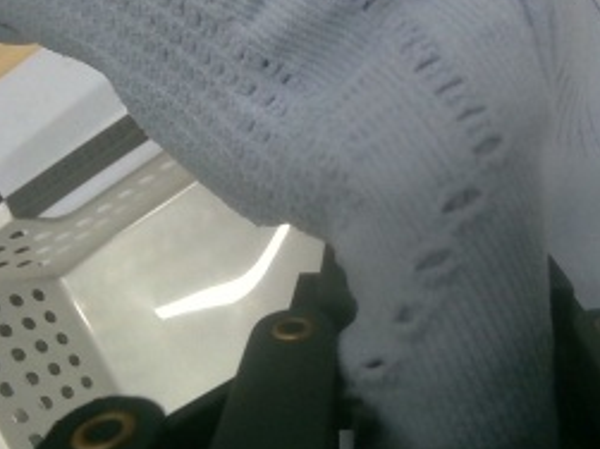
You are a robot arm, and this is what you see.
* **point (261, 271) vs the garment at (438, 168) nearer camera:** The garment at (438, 168)
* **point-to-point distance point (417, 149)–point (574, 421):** 0.043 metres
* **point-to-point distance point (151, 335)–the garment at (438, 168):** 0.305 metres
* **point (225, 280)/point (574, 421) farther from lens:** Point (225, 280)
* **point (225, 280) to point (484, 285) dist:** 0.270 metres
